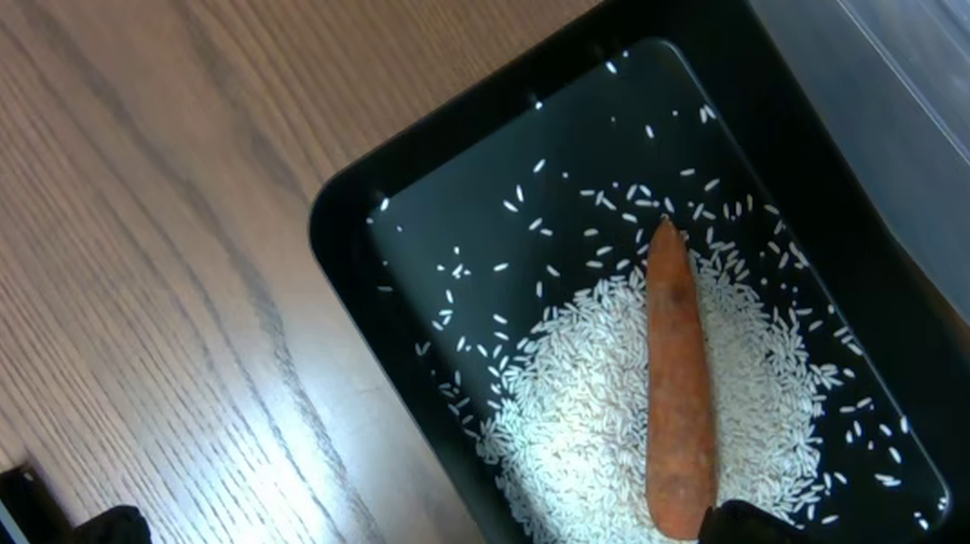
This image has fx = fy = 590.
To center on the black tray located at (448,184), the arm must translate right.
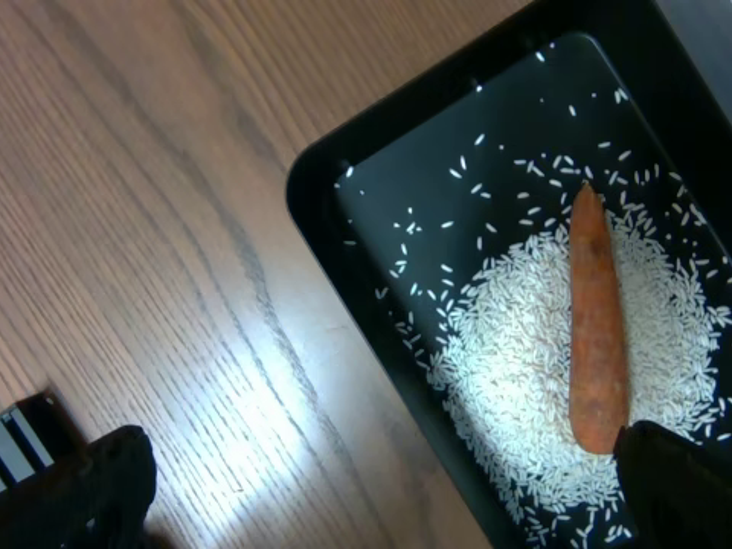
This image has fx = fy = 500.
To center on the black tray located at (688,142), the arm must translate right.
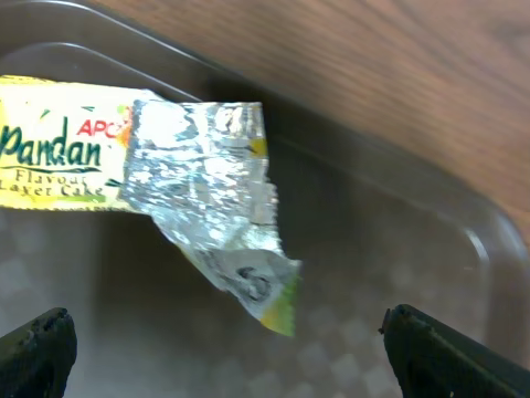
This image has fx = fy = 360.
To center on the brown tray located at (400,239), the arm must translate right.
